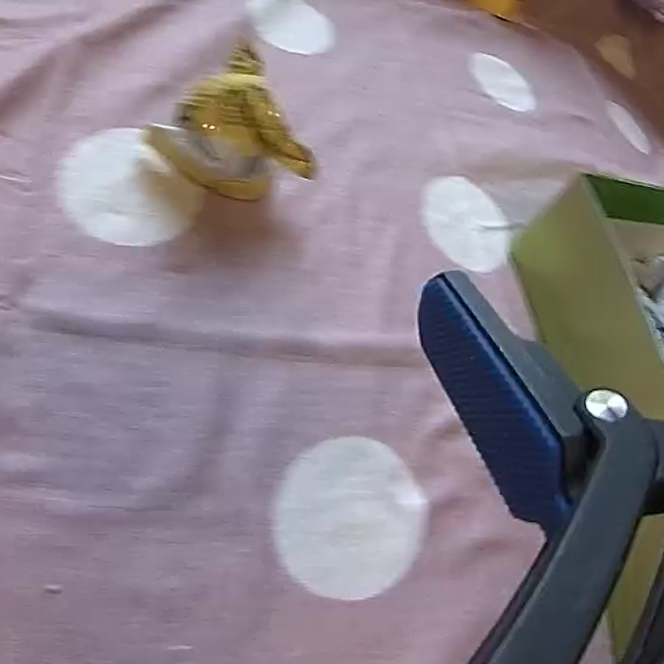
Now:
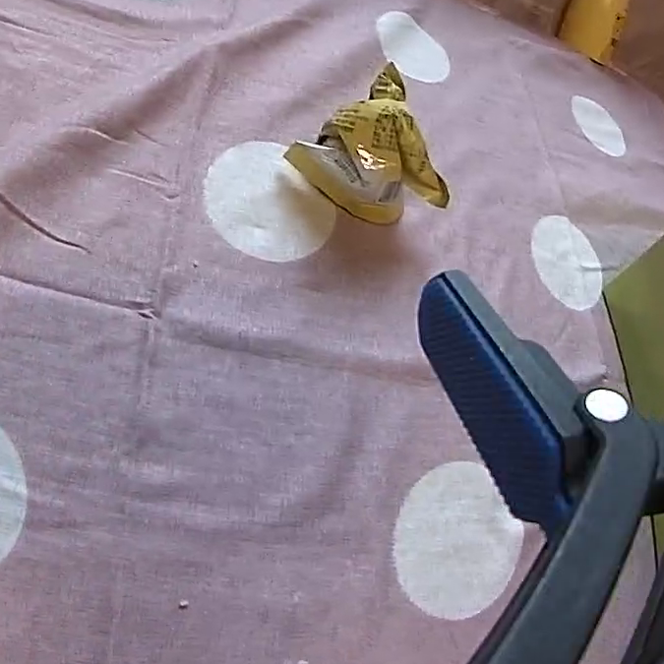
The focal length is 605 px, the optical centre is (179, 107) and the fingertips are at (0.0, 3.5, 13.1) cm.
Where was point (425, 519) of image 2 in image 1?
[308, 498]
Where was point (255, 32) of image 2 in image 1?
[116, 21]
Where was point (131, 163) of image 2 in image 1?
out of view
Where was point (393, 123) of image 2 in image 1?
[242, 98]
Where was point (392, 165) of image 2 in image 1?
[244, 140]
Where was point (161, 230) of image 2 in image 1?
[16, 223]
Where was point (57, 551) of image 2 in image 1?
out of view
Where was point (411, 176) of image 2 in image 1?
[273, 149]
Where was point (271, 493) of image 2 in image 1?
[137, 477]
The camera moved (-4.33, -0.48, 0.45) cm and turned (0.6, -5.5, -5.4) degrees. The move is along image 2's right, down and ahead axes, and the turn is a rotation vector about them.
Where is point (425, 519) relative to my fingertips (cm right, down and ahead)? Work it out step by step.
In image 1: (308, 498)
Lens distortion: too large to triangulate
Depth by eye ≈ 18.4 cm
Right of the camera ≈ 9.7 cm
Down from the camera ≈ 16.3 cm
From the fingertips = (right, down, depth) - fingertips = (9.7, 16.3, 18.4) - (0.0, 3.5, 13.1) = (9.7, 12.8, 5.3) cm
Between the fingers? no
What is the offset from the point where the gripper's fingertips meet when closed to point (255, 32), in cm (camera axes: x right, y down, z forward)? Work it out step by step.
In image 1: (116, 21)
Lens distortion: small
With the camera's turn undone = (116, 21) rotated by (-0.6, 5.5, 5.4) degrees = (182, 25)
Disparity in x = 182 - 255 = -73 px
Pixels from centre = 182 - 179 = 3 px
Depth = (focal length * move right - pixels from centre * move ahead) / disparity = (605 * (-4.33) - 3 * 0.45) / (-73) = (-2619.65 - 1.35) / (-73) = -2621 / (-73) = 35.9 cm
Right of the camera = (x - centre x) * depth / focal length = (255 - 179) * 35.9 / 605 = 4.5 cm
Down from the camera = (y - centre y) * depth / focal length = (32 - 107) * 35.9 / 605 = -4.5 cm
From the fingertips = (right, down, depth) - fingertips = (4.5, -4.5, 35.9) - (0.0, 3.5, 13.1) = (4.5, -8.0, 22.8) cm
Between the fingers? no
